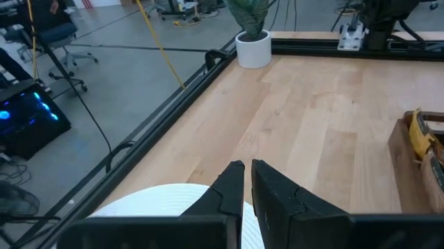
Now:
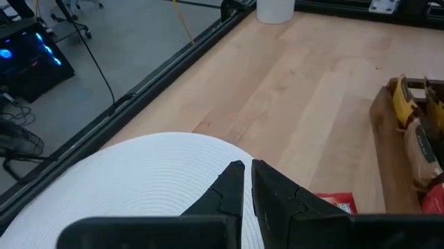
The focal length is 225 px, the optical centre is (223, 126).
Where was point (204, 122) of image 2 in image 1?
[197, 170]
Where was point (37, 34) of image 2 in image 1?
[35, 93]
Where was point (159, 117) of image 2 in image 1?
[154, 170]
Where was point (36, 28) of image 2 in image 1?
[34, 88]
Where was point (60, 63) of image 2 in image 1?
[57, 119]
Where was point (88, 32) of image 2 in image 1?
[84, 85]
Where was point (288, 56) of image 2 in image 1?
[270, 98]
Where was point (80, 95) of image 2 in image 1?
[77, 147]
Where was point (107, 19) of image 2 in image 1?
[101, 71]
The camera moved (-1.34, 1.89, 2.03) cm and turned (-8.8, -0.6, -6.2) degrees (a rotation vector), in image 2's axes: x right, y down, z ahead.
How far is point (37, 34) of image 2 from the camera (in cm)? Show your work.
In image 1: (35, 93)
Lens distortion: small
Without the rotation = (35, 93) rotated by (8.8, 0.6, 6.2) degrees = (38, 36)
Disparity in y = 36 - 34 = 2 px, too small to triangulate
Depth ~ 184.8 cm
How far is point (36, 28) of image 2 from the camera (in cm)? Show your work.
In image 1: (34, 88)
Lens distortion: small
Without the rotation = (34, 88) rotated by (8.8, 0.6, 6.2) degrees = (37, 31)
Disparity in y = 31 - 28 = 3 px, too small to triangulate
Depth ~ 183.0 cm
